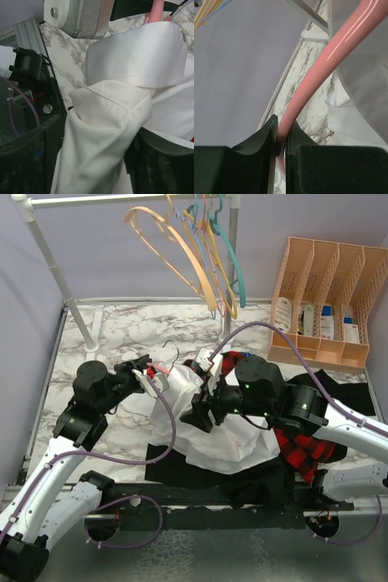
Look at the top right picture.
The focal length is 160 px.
(1) How far into the scene is the point at <259, 93>, counting from the camera (centimetres)?
Solution: 67.8
(2) Is the point at <219, 23> less than 37 centimetres from the camera?
Solution: nope
(3) the camera and the point at <215, 53> more than 100 centimetres apart?
Solution: nope
(4) Which is farther away in this picture, the point at <318, 130> or the point at <232, 138>?
Solution: point at <232, 138>
(5) Has the point at <226, 92> got more than 30 centimetres of space between it and the camera?
Solution: yep
(6) What depth would a depth sensor at the camera report for the point at <302, 77> (centimetres)?
Solution: 58.9
(7) If you stretched a string from the point at <318, 130> straight to the point at <302, 77>, how long would it be (centimetres)?
Solution: 21.4
